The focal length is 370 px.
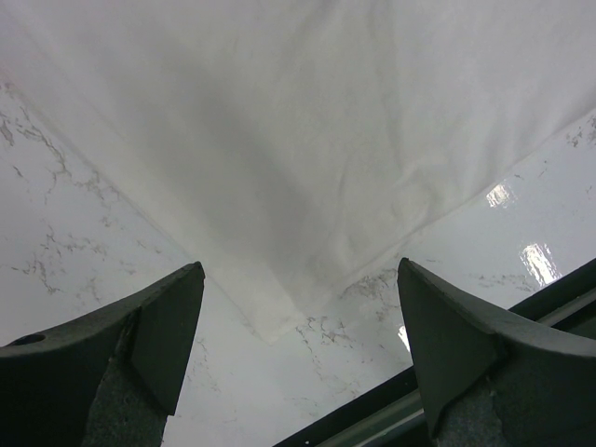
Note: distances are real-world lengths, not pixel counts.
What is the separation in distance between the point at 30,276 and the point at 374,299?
0.732 ft

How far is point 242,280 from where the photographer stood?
9.21 inches

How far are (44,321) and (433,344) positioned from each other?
254mm

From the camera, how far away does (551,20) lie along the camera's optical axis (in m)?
0.187

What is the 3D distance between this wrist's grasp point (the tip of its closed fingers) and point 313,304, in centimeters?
9.8

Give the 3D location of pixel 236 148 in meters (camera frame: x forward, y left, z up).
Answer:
(0.207, 0.038, 0.043)

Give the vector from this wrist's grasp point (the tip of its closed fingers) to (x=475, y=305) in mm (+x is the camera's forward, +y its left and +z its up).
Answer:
(-54, -47, -3)

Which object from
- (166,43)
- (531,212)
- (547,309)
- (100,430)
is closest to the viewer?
(100,430)

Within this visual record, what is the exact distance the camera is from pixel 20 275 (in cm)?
23.1

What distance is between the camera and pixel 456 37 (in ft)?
0.620

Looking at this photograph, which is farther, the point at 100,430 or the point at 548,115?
the point at 548,115

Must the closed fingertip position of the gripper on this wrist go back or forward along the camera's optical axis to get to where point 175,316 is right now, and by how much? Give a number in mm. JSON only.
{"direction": "back", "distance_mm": 33}

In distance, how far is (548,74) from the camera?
195 millimetres

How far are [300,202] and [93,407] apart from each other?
15.9cm

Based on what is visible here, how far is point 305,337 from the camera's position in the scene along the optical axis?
9.85 inches

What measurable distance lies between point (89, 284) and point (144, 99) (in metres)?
0.124

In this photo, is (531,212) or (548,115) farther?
(531,212)

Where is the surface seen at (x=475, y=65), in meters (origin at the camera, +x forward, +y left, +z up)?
(0.193, -0.092, 0.085)

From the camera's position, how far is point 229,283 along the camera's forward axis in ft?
0.770

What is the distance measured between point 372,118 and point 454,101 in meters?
0.046

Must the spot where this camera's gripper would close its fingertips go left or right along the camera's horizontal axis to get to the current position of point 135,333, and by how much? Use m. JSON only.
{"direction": "left", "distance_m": 0.040}

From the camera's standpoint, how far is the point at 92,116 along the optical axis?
0.656 feet

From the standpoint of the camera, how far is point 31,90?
7.67 inches

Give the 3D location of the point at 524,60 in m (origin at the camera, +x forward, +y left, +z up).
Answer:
(0.193, -0.118, 0.088)

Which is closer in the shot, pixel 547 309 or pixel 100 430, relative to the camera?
pixel 100 430

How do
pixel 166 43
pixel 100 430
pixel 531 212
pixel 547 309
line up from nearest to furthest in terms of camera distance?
pixel 100 430 → pixel 166 43 → pixel 531 212 → pixel 547 309
